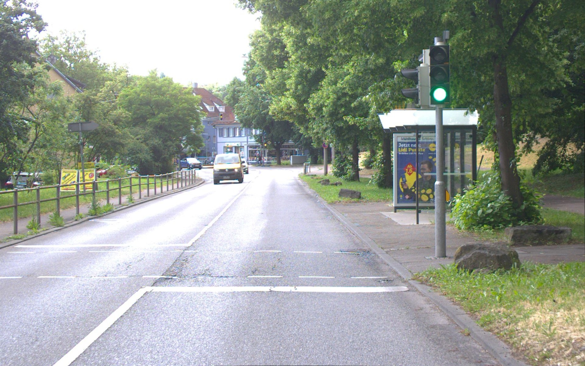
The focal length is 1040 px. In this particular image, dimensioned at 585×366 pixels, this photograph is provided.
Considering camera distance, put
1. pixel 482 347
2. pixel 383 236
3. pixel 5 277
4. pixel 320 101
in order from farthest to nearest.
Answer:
pixel 320 101 → pixel 383 236 → pixel 5 277 → pixel 482 347

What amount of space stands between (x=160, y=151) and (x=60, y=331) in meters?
63.2

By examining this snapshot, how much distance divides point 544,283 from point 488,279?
87 cm

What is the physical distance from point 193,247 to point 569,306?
10522mm

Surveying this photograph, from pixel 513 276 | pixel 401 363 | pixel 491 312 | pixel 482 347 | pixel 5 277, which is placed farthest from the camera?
pixel 5 277

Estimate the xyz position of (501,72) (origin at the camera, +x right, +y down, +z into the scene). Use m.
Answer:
(4.12, -2.08, 20.44)

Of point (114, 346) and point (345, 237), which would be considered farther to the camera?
point (345, 237)

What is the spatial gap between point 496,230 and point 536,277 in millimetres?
7348

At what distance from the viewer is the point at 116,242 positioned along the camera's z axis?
20.9m

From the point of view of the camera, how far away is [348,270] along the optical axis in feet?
50.4

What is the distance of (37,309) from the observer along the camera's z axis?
37.4 ft

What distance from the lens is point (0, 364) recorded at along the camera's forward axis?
8227 mm

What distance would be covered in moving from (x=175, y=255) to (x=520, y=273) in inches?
267

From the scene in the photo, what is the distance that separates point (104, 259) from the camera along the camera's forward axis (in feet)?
56.7

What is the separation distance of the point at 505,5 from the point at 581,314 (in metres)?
12.8

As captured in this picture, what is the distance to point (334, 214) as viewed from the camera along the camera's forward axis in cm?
3201

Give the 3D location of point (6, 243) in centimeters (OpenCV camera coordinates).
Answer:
(-533, 120, 1960)

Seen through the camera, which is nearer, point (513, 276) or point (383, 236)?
point (513, 276)

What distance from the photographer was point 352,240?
71.7 ft

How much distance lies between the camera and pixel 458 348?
28.7 ft

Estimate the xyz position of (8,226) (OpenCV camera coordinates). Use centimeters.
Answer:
(-659, 110, 2436)

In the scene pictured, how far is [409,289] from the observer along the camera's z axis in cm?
1312
